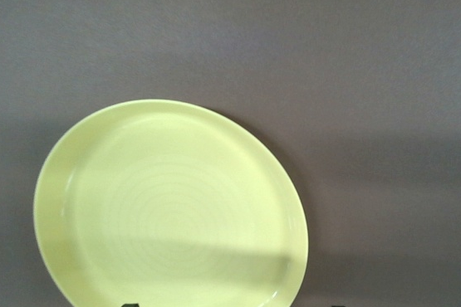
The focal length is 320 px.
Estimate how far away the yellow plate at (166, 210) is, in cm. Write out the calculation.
Actual size ≈ 18.7 cm
Edge pixels: (45, 163), (298, 290)
Size in pixels = √((298 − 45)² + (290 − 163)²) = 283 px
Distance = focal length × actual size / size in pixels = 320 × 18.7 / 283 = 21.1 cm
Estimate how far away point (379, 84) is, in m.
0.189
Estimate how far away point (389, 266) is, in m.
0.223
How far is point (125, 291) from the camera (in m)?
0.245
